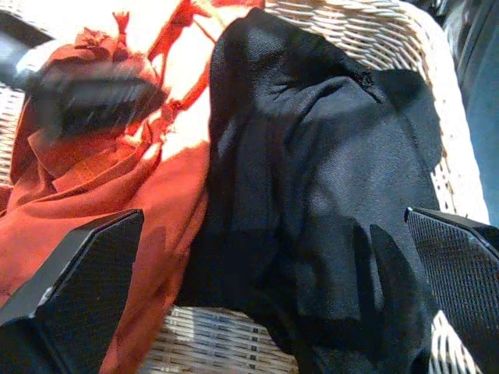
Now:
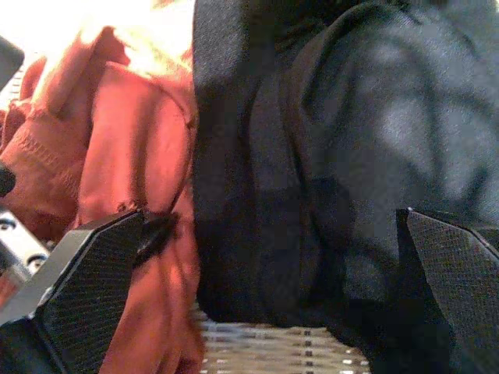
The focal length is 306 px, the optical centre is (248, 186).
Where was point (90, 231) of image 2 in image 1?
on the gripper
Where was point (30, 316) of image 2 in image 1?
on the gripper
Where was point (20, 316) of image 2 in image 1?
on the gripper
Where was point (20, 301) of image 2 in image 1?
on the gripper
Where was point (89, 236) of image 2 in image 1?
on the gripper
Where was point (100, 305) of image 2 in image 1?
on the gripper
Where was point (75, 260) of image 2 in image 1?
on the gripper
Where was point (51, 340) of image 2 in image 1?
on the gripper
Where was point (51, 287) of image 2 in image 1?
on the gripper
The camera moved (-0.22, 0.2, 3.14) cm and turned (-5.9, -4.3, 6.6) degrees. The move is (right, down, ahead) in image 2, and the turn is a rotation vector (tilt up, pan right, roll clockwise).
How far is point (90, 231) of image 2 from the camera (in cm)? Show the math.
Match in image 1: it moves with the camera, so can't triangulate
Depth ≈ 7.6 cm
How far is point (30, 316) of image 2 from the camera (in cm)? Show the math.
Match in image 1: it moves with the camera, so can't triangulate
Depth ≈ 5.2 cm
